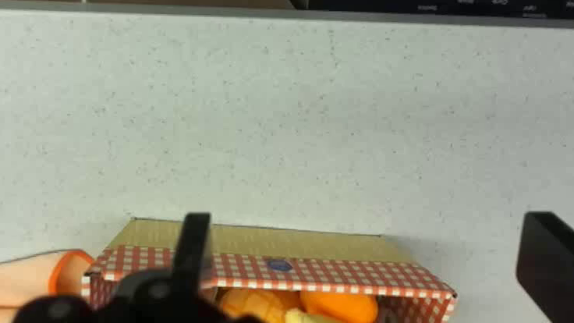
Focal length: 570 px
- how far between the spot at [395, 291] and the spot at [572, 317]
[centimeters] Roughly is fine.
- 28 centimeters
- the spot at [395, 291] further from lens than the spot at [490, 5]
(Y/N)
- N
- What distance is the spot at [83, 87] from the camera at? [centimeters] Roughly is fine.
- 40 centimeters
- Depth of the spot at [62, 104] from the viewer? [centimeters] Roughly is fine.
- 41 centimeters
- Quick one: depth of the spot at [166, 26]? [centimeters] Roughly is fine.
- 39 centimeters
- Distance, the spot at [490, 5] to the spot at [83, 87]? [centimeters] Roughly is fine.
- 34 centimeters
